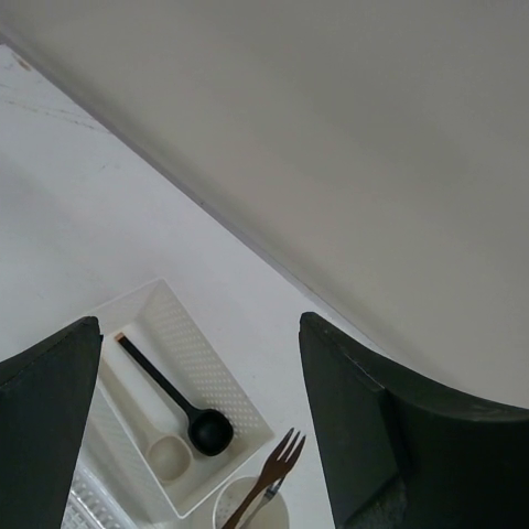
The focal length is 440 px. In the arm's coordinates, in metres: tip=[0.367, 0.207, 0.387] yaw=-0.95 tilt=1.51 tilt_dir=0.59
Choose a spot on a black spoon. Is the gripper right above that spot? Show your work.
Black spoon: at (211, 430)
Spot straight below the gripper: (86, 492)
Error right in the image ~ 0.118 m
Error up in the image ~ 0.062 m
Image right, in the arm's axes = (cos(yaw), sin(yaw)) = (cos(-0.95), sin(-0.95)) = (0.582, -0.813)
Image up, in the arm's axes = (-sin(yaw), cos(yaw)) = (0.813, 0.582)
Move = error right * image right + error up * image up = 0.118 * (0.582, -0.813) + 0.062 * (0.813, 0.582) = (0.119, -0.060) m
New position = tip + move = (0.367, 0.207) + (0.119, -0.060) = (0.486, 0.147) m
Length of the move = sqrt(0.119**2 + (-0.060)**2) = 0.133 m
Lined up (within 0.02 m)? 0.133 >= 0.02, so no
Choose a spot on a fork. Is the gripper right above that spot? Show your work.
Fork: at (282, 457)
Spot straight below the gripper: (86, 492)
Error right in the image ~ 0.160 m
Error up in the image ~ 0.019 m
Image right, in the arm's axes = (cos(yaw), sin(yaw)) = (cos(-0.95), sin(-0.95)) = (0.582, -0.813)
Image up, in the arm's axes = (-sin(yaw), cos(yaw)) = (0.813, 0.582)
Move = error right * image right + error up * image up = 0.160 * (0.582, -0.813) + 0.019 * (0.813, 0.582) = (0.109, -0.119) m
New position = tip + move = (0.367, 0.207) + (0.109, -0.119) = (0.476, 0.088) m
Length of the move = sqrt(0.109**2 + (-0.119)**2) = 0.161 m
Lined up (within 0.02 m)? 0.161 >= 0.02, so no
